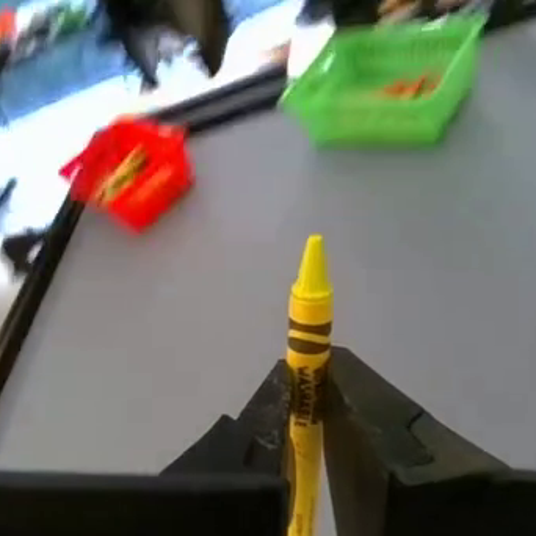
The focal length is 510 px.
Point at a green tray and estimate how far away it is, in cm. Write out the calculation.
Position in the image: (370, 57)
Endpoints: (295, 80), (472, 80)
Size in pixels = 472 − 295 = 177 px
Physical size ≈ 15.9 cm
Depth = focal length × physical size / size in pixels = 510 × 15.9 / 177 = 45.8 cm
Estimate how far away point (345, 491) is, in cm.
7.0
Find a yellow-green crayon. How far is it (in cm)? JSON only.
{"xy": [312, 296], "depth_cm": 9.2}
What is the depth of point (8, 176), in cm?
315.2
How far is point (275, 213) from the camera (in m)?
0.463
